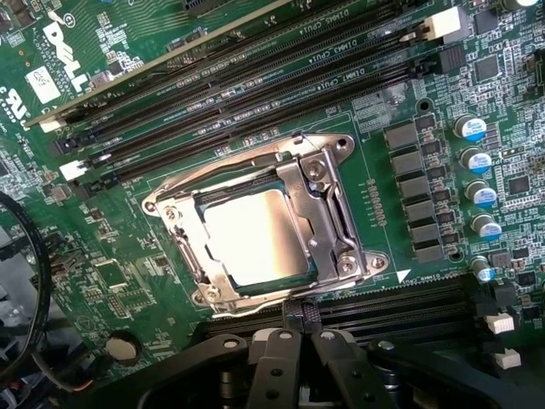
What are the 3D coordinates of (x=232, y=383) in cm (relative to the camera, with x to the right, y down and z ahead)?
(-1.2, 5.1, 9.8)

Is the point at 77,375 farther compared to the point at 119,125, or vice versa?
the point at 77,375

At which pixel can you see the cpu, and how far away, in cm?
[254,236], 14.8 cm

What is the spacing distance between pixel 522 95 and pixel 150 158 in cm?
14.6

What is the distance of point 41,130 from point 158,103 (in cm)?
6.5

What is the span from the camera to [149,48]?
5.17 inches

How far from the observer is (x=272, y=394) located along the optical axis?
0.250 ft

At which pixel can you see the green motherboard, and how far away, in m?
(129, 282), 0.185 m

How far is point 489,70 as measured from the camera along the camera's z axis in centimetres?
11.3

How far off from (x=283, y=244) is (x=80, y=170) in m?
0.092

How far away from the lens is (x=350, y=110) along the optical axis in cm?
12.7

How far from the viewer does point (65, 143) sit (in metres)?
0.138

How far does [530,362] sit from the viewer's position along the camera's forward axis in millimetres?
150

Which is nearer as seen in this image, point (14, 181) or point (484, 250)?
point (484, 250)

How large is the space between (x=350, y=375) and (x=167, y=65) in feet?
0.394

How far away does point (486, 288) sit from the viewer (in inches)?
5.73

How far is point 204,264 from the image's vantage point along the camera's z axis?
16.0cm

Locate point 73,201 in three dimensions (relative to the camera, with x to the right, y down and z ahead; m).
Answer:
(-0.101, -0.003, 0.169)
